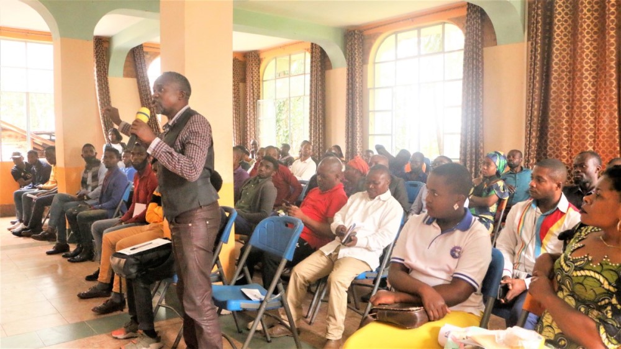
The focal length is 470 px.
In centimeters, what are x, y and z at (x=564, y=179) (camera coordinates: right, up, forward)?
(144, -3, 267)

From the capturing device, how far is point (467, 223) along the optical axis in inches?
79.6

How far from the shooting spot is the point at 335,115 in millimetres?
9914

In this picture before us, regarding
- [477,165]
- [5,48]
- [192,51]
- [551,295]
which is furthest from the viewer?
[5,48]

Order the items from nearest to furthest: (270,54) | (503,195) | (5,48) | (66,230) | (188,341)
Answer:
(188,341) < (503,195) < (66,230) < (5,48) < (270,54)

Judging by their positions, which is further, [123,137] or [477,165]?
[123,137]

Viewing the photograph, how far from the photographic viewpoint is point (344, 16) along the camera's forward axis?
8320 millimetres

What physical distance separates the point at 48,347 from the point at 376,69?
7721 mm

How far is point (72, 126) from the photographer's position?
256 inches

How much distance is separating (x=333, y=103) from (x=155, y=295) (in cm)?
670

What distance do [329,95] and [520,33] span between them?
4206mm

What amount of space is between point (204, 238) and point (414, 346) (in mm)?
1222

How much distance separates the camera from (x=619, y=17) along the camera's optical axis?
568 cm

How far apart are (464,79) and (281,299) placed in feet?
18.9

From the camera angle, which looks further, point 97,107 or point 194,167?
point 97,107

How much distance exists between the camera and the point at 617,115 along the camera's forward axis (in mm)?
5738

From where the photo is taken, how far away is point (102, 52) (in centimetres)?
1035

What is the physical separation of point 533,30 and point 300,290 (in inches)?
208

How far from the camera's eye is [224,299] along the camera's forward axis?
2.68 meters

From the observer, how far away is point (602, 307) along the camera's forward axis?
5.16ft

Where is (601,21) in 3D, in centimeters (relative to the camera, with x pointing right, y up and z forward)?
(363, 191, 587)

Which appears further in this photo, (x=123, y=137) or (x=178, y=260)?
(x=123, y=137)

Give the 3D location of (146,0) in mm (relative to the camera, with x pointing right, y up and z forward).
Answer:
(-2380, 2524, 6832)
